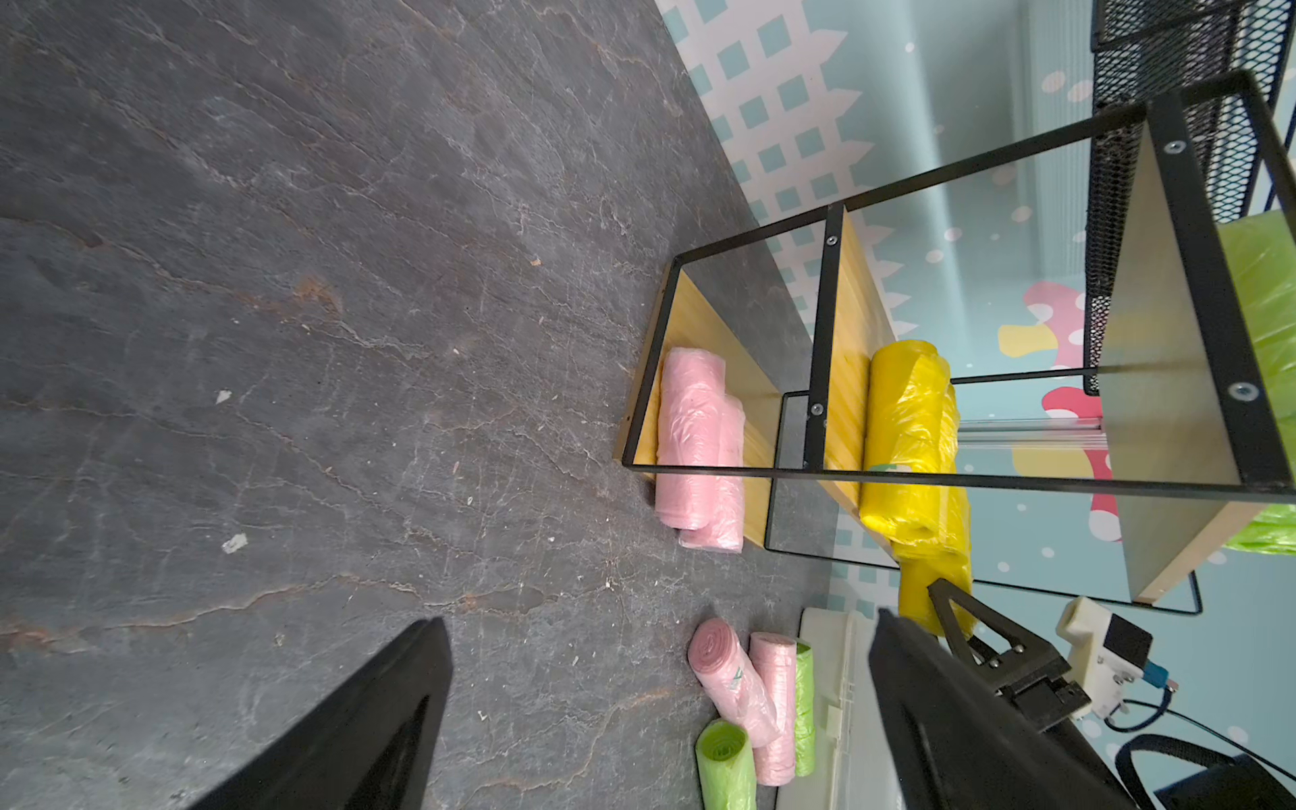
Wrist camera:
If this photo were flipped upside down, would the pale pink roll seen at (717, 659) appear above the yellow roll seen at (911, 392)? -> yes
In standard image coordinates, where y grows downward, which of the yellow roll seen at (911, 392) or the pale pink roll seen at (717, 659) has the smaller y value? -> the yellow roll
